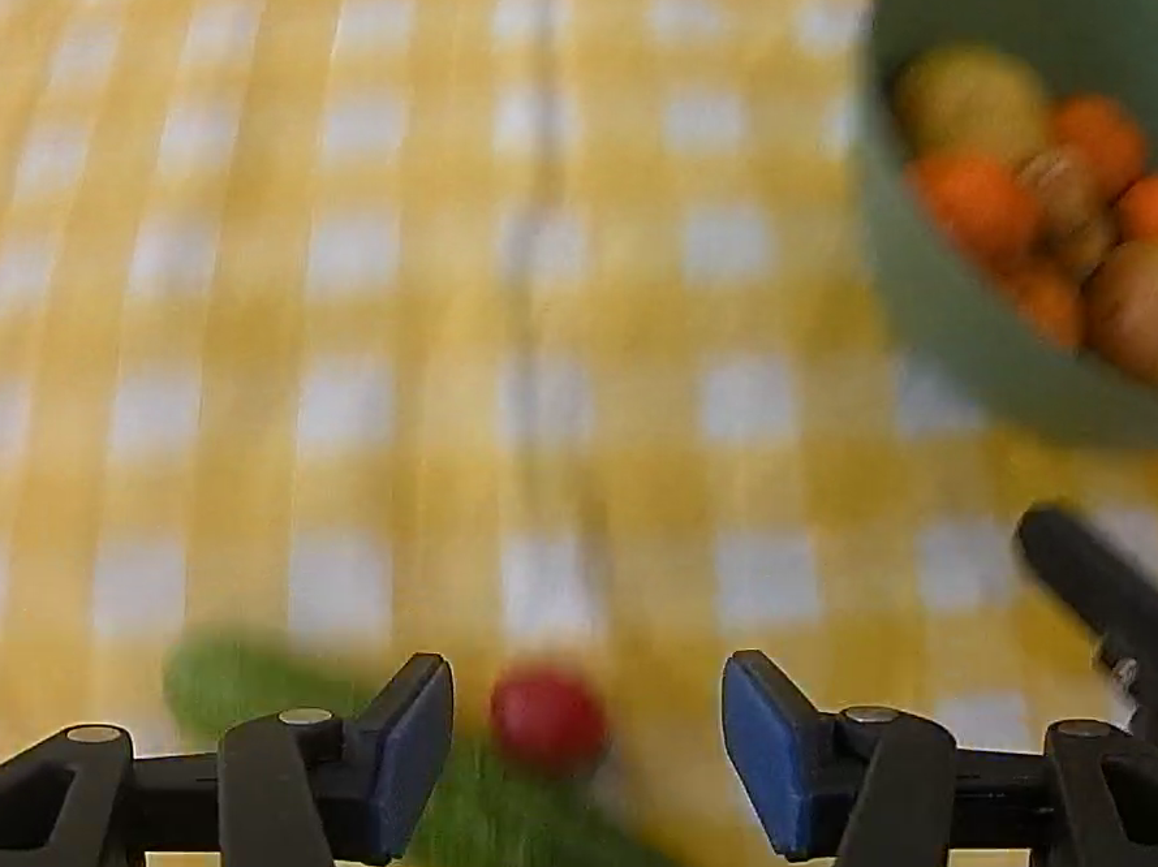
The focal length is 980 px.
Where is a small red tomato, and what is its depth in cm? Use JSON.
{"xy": [547, 717], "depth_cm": 23.7}
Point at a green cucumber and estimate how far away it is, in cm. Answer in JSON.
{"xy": [555, 845], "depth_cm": 21.4}
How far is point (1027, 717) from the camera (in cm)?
26.0
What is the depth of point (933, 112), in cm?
27.6
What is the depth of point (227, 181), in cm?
31.6
